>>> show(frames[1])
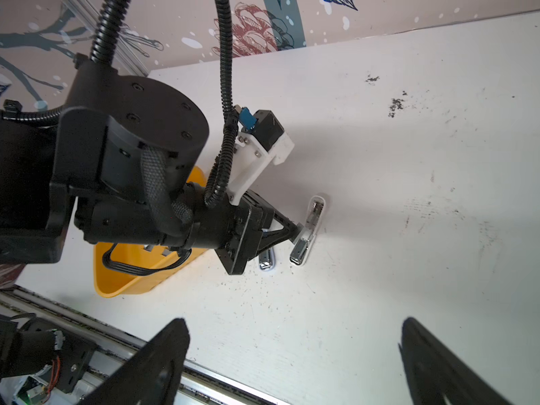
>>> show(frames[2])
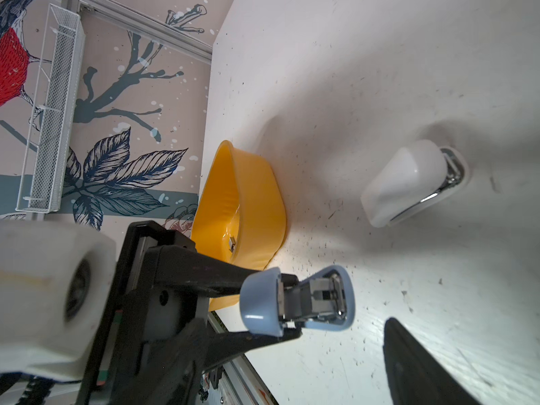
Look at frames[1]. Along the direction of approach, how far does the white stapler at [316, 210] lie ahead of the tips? Around 28.9 cm
